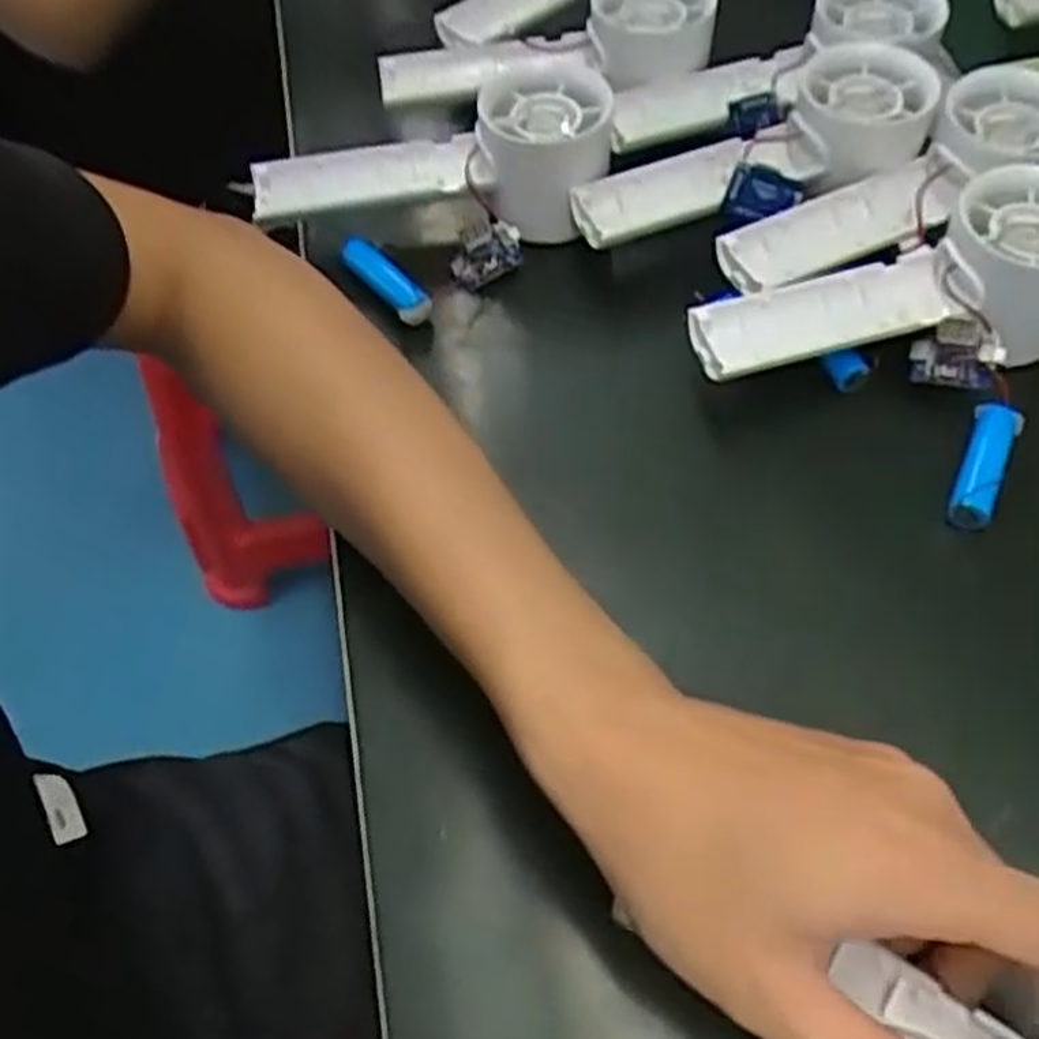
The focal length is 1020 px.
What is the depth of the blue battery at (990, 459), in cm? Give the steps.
Edges: (1002, 403), (966, 529)
Physical span ~ 4.8 cm
Apparent span = sqrt((1002 - 966)**2 + (529 - 403)**2) = 131 px
Depth = focal length * physical span / apparent span = 1020 * 4.8 / 131 = 37.4 cm
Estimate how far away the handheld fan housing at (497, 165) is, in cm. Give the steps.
Edges: (260, 162), (586, 182)
Physical span ~ 14.8 cm
Apparent span = sqrt((586 - 260)**2 + (182 - 162)**2) = 327 px
Depth = focal length * physical span / apparent span = 1020 * 14.8 / 327 = 46.2 cm
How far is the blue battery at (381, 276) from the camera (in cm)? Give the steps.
Edges: (346, 240), (428, 320)
Physical span ~ 4.9 cm
Apparent span = sqrt((428 - 346)**2 + (320 - 240)**2) = 115 px
Depth = focal length * physical span / apparent span = 1020 * 4.9 / 115 = 43.5 cm
